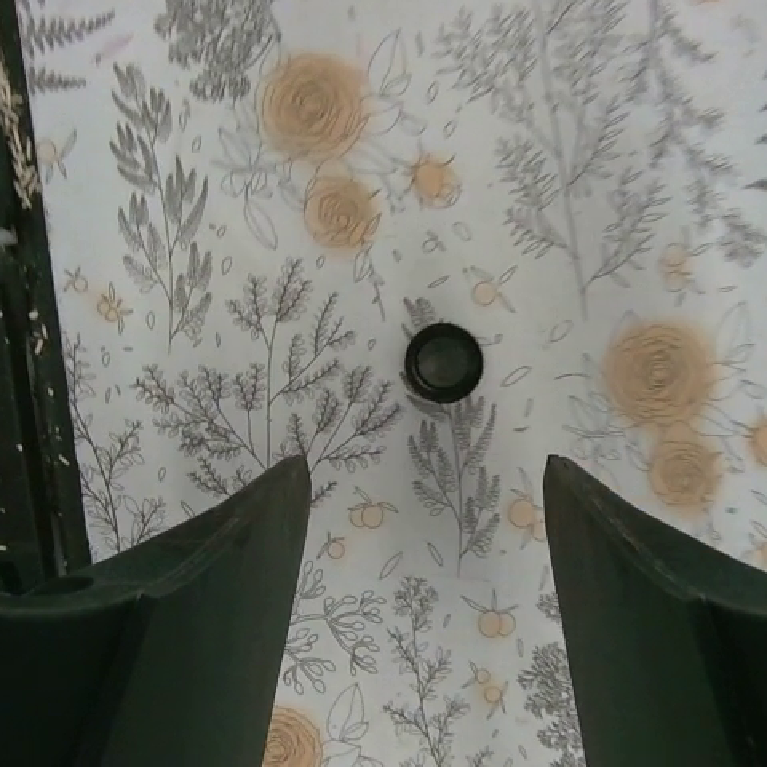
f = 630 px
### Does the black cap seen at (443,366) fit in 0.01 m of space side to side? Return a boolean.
False

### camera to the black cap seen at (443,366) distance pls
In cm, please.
24.3

